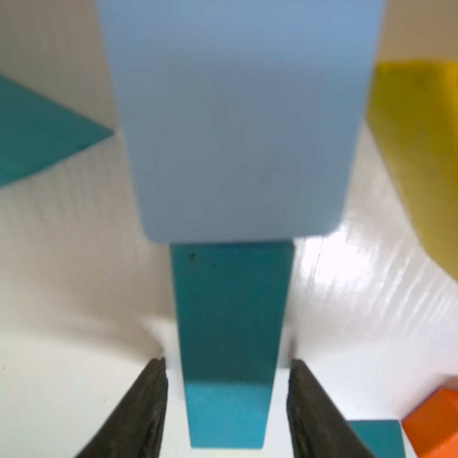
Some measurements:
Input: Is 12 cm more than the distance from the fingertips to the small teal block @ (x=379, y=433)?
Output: Yes.
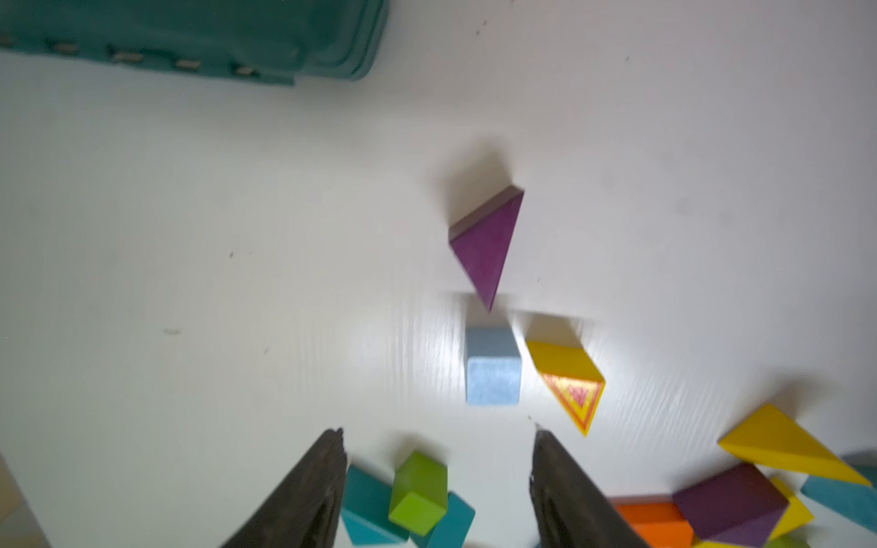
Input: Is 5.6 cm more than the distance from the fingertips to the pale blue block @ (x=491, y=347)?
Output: No.
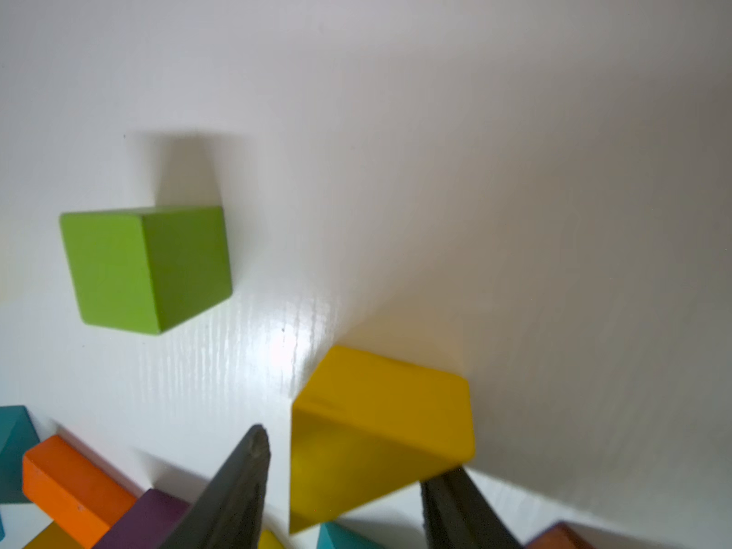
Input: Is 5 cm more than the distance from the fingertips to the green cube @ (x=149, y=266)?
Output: No.
